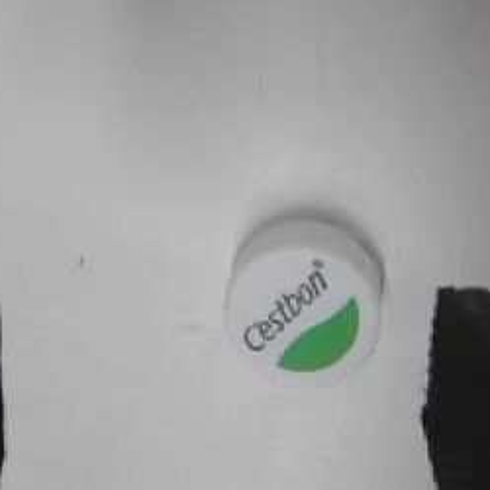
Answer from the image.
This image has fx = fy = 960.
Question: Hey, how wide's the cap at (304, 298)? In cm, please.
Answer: The cap at (304, 298) measures 3.0 cm across.

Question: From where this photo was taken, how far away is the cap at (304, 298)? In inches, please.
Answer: The cap at (304, 298) sits 7.4 in from the camera.

